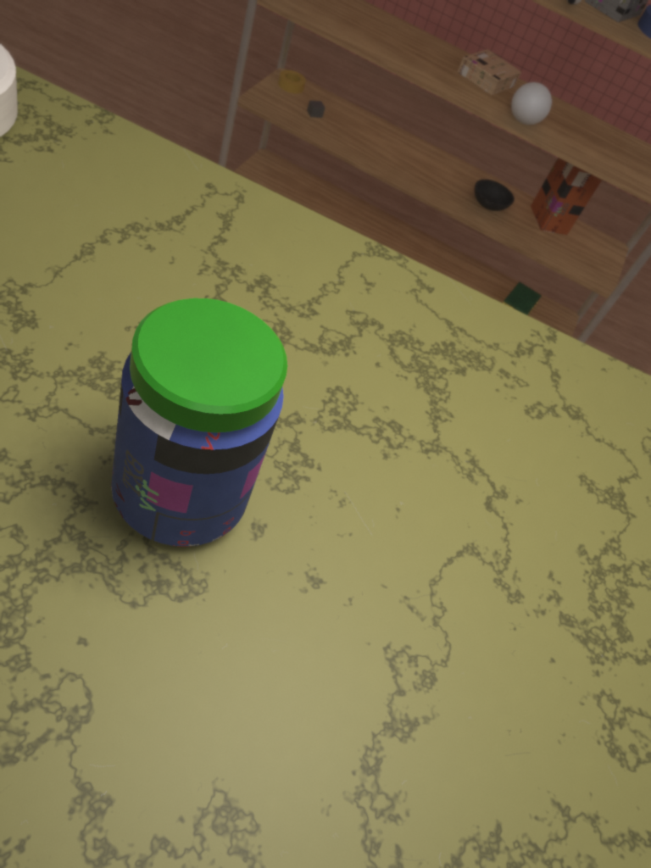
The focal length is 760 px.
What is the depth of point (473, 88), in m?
1.355
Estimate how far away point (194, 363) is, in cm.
27.6
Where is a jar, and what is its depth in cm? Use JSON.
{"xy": [195, 419], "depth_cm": 27.0}
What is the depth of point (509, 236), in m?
1.455
